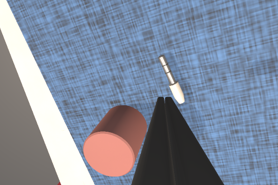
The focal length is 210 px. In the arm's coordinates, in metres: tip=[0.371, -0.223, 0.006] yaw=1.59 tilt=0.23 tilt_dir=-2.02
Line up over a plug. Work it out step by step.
Plug: pixel (172, 80)
Where the gripper would land: (171, 78)
Error right in the image ~ 0.000 m
Error up in the image ~ -0.002 m
Image right, in the arm's axes = (cos(yaw), sin(yaw)) = (cos(1.59), sin(1.59)) = (-0.019, 1.000)
Image up, in the arm's axes = (-sin(yaw), cos(yaw)) = (-1.000, -0.019)
Move = error right * image right + error up * image up = 0.000 * (-0.019, 1.000) + (-0.002) * (-1.000, -0.019) = (0.002, 0.000) m
New position = tip + move = (0.371, -0.223) + (0.002, 0.000) = (0.373, -0.223) m
Distance to move = sqrt(0.002**2 + 0.000**2) = 0.002 m
Lined up already (within 0.02 m)? 0.002 < 0.02, so yes
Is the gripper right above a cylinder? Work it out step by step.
Cylinder: pixel (116, 141)
Where the gripper would land: (171, 78)
Error right in the image ~ -0.043 m
Error up in the image ~ -0.044 m
Image right, in the arm's axes = (cos(yaw), sin(yaw)) = (cos(1.59), sin(1.59)) = (-0.019, 1.000)
Image up, in the arm's axes = (-sin(yaw), cos(yaw)) = (-1.000, -0.019)
Move = error right * image right + error up * image up = -0.043 * (-0.019, 1.000) + (-0.044) * (-1.000, -0.019) = (0.045, -0.042) m
New position = tip + move = (0.371, -0.223) + (0.045, -0.042) = (0.416, -0.265) m
Distance to move = sqrt(0.045**2 + (-0.042)**2) = 0.062 m
Lined up (within 0.02 m)? 0.062 >= 0.02, so no
